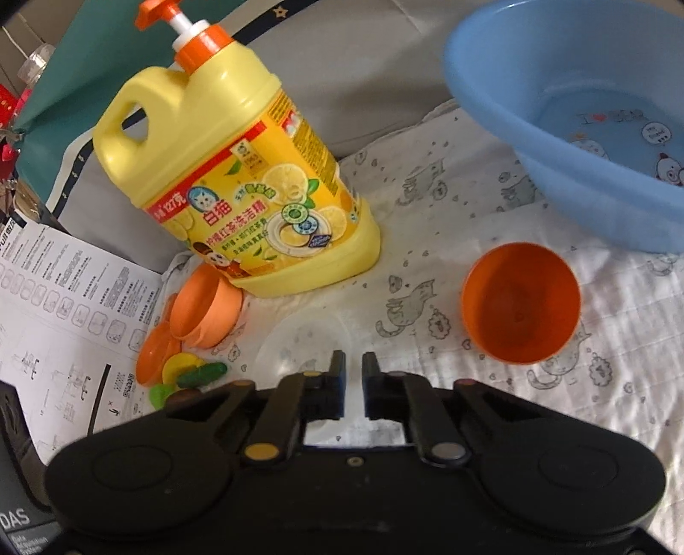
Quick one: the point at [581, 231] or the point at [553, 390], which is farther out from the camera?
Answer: point at [581, 231]
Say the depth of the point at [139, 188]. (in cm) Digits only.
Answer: 19
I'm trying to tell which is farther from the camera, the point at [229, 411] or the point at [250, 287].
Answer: point at [250, 287]
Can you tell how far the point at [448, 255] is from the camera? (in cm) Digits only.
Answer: 22
